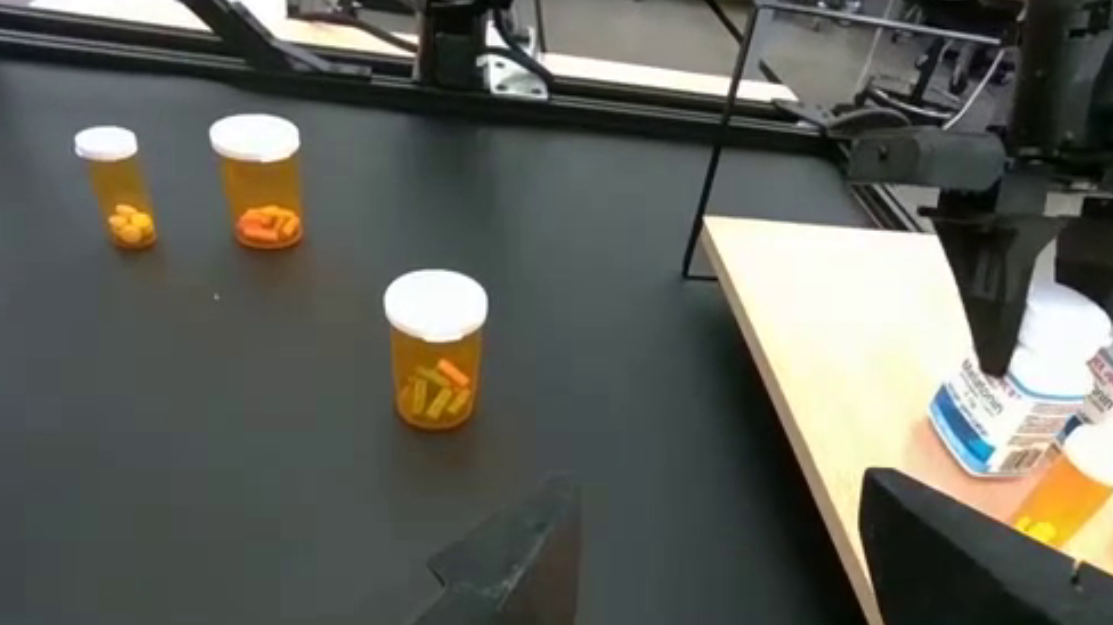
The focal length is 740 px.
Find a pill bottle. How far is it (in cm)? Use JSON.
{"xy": [997, 416], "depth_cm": 32.5}
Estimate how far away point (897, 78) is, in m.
3.429
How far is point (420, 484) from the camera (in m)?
0.337
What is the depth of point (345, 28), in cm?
70.3
